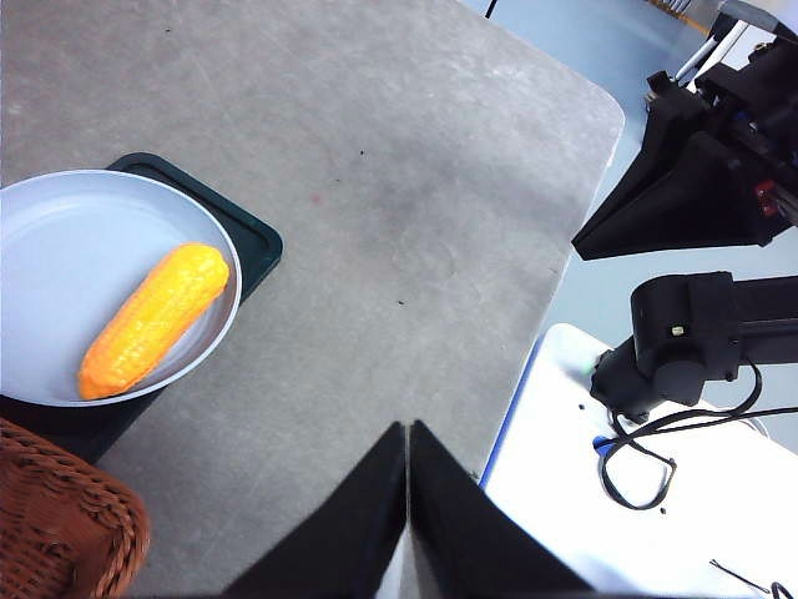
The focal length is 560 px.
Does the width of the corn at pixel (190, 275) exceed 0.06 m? no
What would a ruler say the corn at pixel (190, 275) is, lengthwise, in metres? approx. 0.137 m
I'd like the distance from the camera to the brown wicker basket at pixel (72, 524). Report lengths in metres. approx. 0.322 m
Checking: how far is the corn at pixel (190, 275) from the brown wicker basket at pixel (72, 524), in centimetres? approx. 17.6 cm
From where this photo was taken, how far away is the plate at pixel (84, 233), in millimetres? approx. 456 mm
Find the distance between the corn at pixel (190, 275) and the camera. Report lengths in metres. approx. 0.417 m
